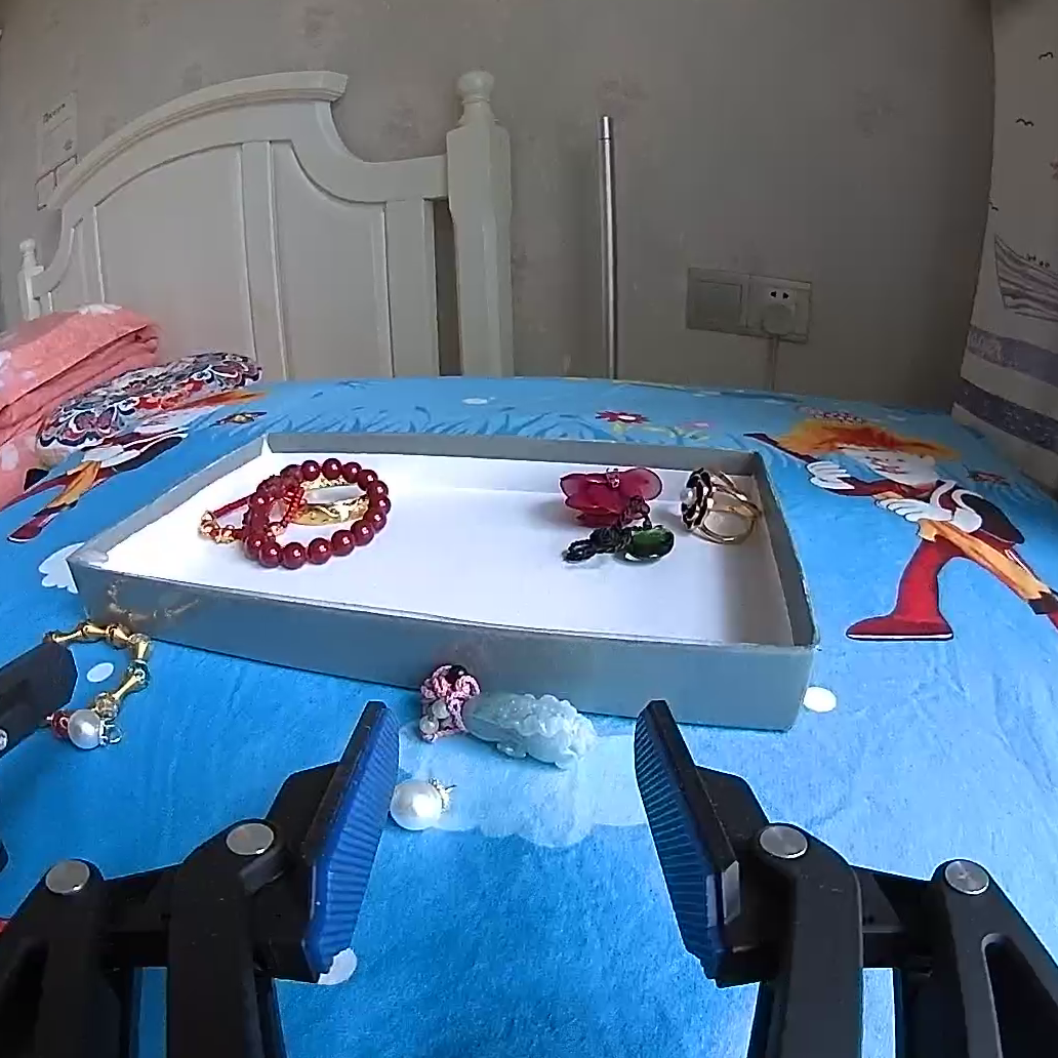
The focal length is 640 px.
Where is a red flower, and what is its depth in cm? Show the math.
Location: (604, 496)
Endpoints: (564, 502), (658, 494)
Apparent size = √((658 - 564)² + (502 - 494)²) = 94 px
Physical size ≈ 4.4 cm
Depth = focal length · physical size / apparent size = 640 · 4.4 / 94 = 30.0 cm
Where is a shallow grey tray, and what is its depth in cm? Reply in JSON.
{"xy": [706, 682], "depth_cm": 17.2}
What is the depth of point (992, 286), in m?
0.455
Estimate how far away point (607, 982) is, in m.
0.114
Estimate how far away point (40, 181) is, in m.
1.187
